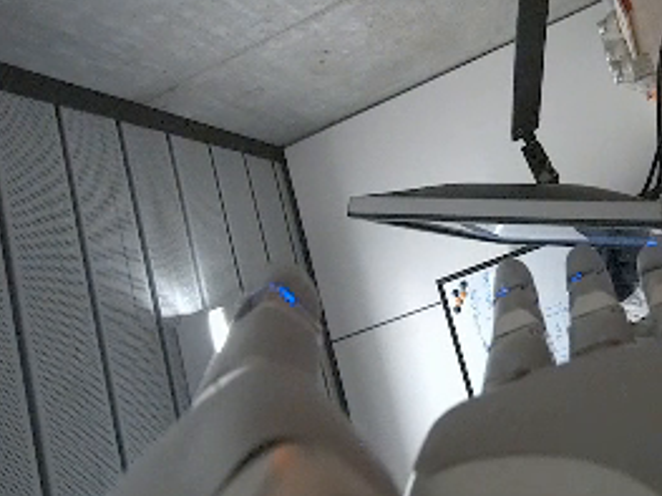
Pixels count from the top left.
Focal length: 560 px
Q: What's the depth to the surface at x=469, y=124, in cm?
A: 229.3 centimetres
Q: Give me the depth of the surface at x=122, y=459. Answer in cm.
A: 168.2 centimetres
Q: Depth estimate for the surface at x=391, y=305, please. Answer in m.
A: 2.424 metres
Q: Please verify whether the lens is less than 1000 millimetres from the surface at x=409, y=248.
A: No
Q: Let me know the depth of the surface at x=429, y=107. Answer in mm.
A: 2388 millimetres
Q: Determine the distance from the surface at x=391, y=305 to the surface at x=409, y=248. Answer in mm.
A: 239 millimetres
